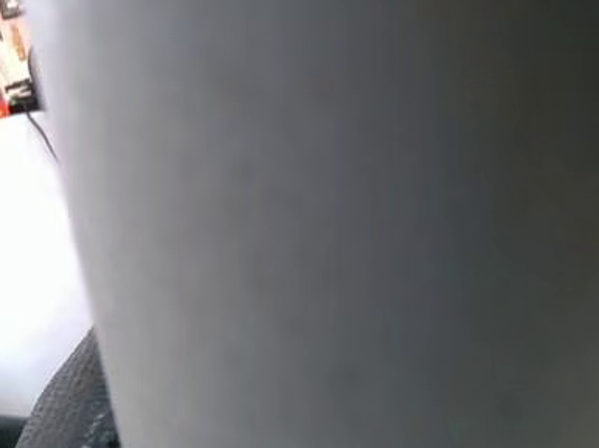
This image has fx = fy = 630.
Query: Camera distance of the spot at x=595, y=280? Use a full sentence.
Result: Looking through the camera, the spot at x=595, y=280 is about 0.053 m away.
Query: is the camera less than 0.1 m away from the spot at x=296, y=338
Result: yep
Query: The spot at x=559, y=367 is how far from the camera? Use a full sentence.
Result: The distance between the camera and the spot at x=559, y=367 comes out to 0.056 m.
Query: How much distance separates the camera from the spot at x=168, y=97? Use a full sentence.
Result: Relative to the camera, the spot at x=168, y=97 sits at a depth of 0.051 m.
Query: Find the real distance, not the image one, between the spot at x=260, y=271 and the spot at x=559, y=367. Use a full sentence.
Result: A string stretched from the spot at x=260, y=271 to the spot at x=559, y=367 would measure 0.026 m.
Query: is the camera less than 0.09 m away from the spot at x=260, y=271
Result: yep
Query: Tell me how far into the scene the spot at x=413, y=78 sits, measured from the camera. Use a full sentence.
Result: From the viewpoint of this photo, the spot at x=413, y=78 is 0.048 m away.
